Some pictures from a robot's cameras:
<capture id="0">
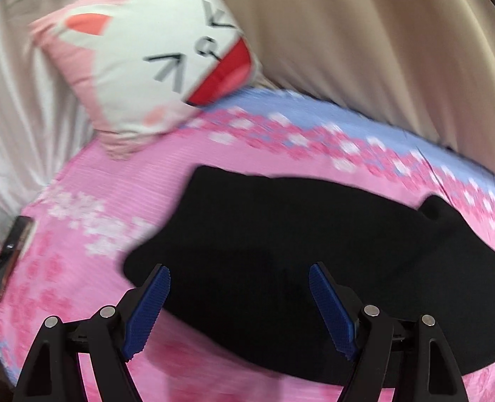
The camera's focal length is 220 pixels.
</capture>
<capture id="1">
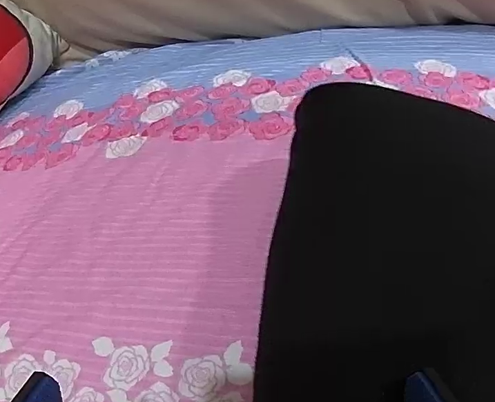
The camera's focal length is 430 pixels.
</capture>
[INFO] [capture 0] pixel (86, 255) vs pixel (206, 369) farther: Pixel (86, 255)
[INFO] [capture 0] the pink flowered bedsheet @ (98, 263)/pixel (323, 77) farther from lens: Pixel (323, 77)
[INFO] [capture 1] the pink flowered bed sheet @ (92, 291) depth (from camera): 0.231 m
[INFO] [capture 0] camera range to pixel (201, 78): 0.324 m
